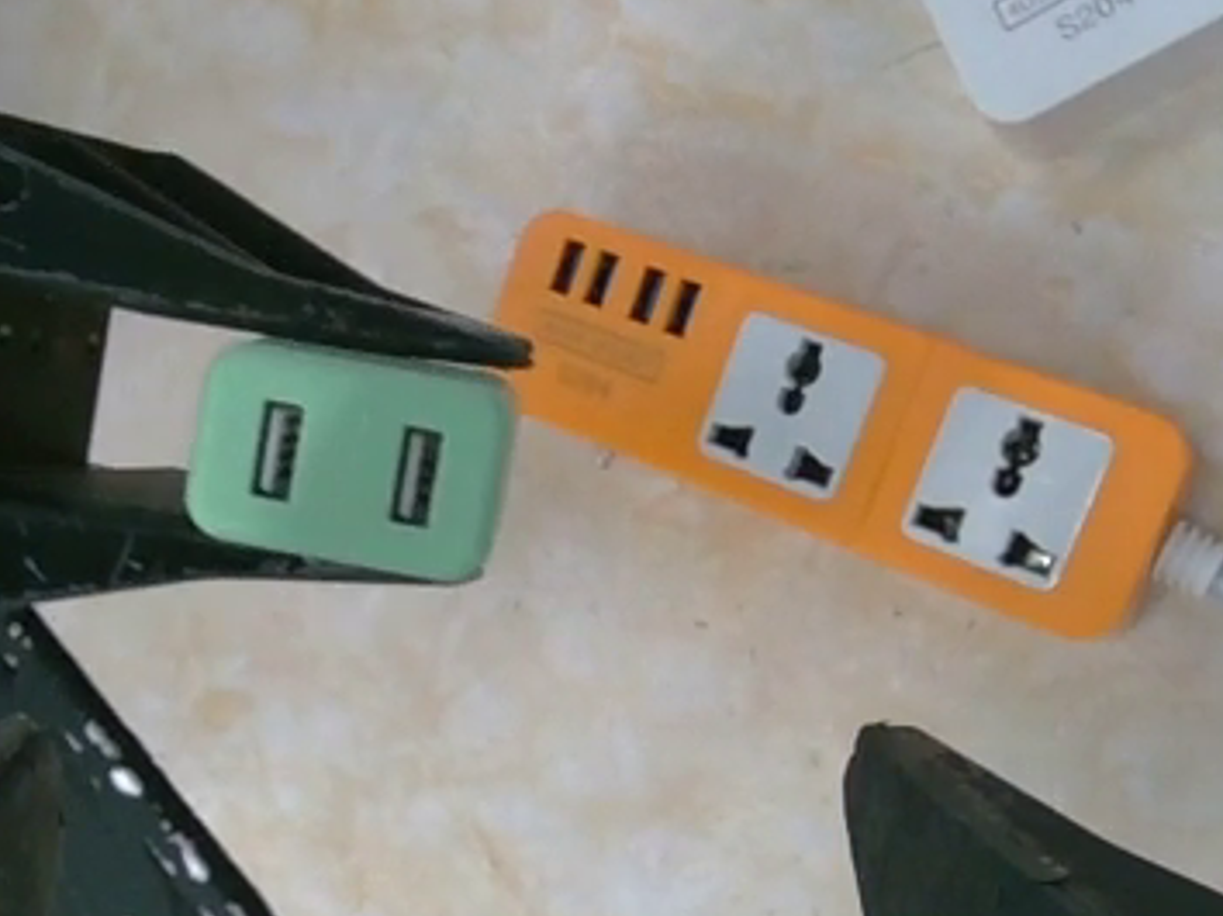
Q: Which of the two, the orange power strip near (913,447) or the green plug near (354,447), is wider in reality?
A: The orange power strip.
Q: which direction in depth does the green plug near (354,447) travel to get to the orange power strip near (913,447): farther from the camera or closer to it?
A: Farther.
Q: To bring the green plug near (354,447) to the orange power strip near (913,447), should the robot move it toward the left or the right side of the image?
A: Right.
